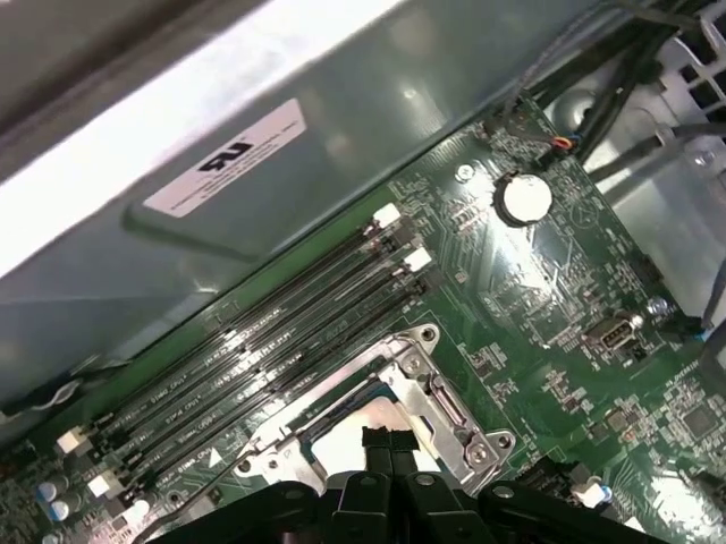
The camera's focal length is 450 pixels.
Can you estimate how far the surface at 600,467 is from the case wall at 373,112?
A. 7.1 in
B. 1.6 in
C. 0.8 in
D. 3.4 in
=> A
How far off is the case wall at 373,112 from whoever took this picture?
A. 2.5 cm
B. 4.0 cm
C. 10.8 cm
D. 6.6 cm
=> C
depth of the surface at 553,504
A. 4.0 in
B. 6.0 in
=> A
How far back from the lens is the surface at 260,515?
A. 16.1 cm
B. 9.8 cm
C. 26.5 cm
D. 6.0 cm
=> B
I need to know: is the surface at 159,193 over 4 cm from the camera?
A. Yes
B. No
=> A
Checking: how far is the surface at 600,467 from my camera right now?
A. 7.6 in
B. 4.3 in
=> A
